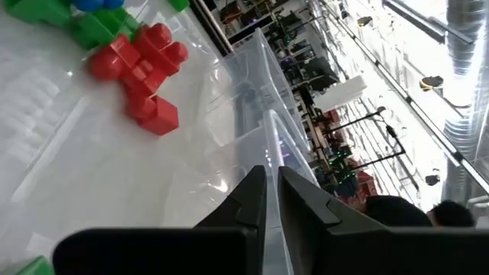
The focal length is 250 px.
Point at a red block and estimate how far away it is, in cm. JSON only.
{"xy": [160, 123], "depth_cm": 30.2}
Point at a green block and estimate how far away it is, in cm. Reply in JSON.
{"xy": [101, 25], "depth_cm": 24.9}
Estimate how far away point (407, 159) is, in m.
4.075
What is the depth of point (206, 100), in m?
0.485
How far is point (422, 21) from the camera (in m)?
3.062
